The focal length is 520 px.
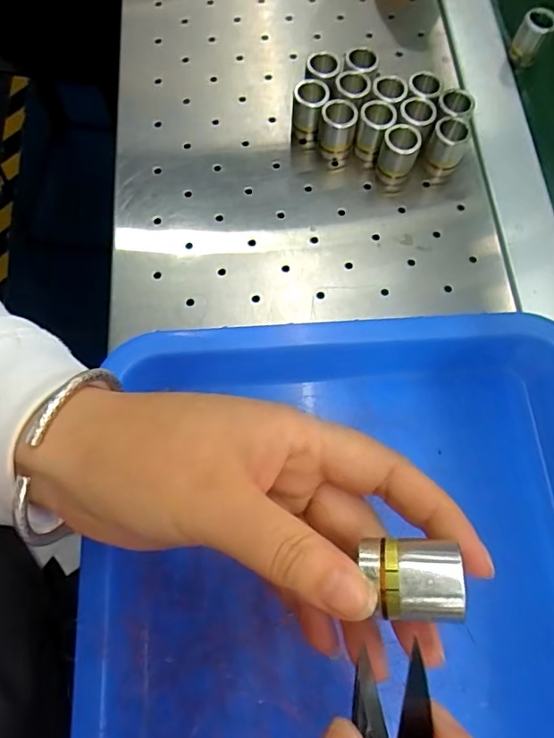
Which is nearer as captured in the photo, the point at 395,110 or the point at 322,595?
the point at 322,595

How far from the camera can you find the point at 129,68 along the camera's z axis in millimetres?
373

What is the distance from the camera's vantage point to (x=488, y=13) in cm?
39.4

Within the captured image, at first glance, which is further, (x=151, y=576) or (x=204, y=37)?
(x=204, y=37)

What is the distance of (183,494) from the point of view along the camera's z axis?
150 mm

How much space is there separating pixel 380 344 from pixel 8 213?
106.2 cm

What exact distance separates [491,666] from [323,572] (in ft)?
0.526

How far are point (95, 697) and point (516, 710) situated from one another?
0.190 metres

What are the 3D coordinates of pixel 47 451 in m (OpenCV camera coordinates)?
(-0.073, 0.026, 0.165)

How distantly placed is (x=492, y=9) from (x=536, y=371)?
298 millimetres

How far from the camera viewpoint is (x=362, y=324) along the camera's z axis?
0.276m

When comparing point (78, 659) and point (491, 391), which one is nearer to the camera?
point (78, 659)

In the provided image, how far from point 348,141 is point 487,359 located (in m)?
0.165

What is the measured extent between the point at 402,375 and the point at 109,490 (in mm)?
187

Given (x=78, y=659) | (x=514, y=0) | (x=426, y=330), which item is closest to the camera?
(x=78, y=659)

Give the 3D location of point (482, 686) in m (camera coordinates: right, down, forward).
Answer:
(0.097, 0.150, 0.243)

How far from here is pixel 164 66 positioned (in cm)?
36.9

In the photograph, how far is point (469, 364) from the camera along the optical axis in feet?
0.949

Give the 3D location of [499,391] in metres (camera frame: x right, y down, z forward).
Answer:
(0.125, 0.013, 0.290)

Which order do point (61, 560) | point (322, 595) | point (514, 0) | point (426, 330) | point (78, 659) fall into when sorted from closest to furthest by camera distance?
point (322, 595)
point (78, 659)
point (426, 330)
point (61, 560)
point (514, 0)

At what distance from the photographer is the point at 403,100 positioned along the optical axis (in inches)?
12.88

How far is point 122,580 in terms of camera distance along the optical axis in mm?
227

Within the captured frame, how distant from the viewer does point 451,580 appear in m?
0.143
